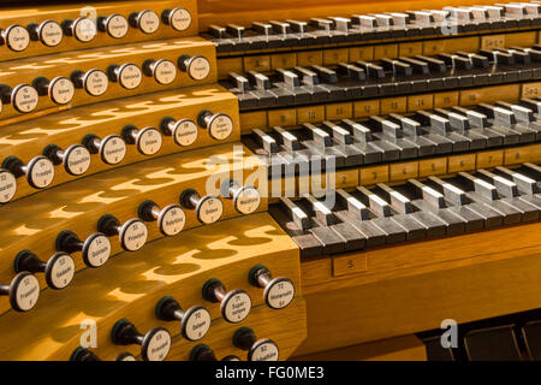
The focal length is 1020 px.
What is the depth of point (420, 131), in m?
1.214
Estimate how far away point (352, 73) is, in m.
1.291
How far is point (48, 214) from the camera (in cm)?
98.2
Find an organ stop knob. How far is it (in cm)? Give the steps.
Pixel: (93, 357)
Edge pixels: (71, 354), (135, 357)
Size in pixels = √((135 - 71)² + (357 - 354)²) = 64 px
Real size ≈ 5.5 cm
Distance from the camera = focal length · real size / size in pixels = 1020 · 5.5 / 64 = 87.7 cm
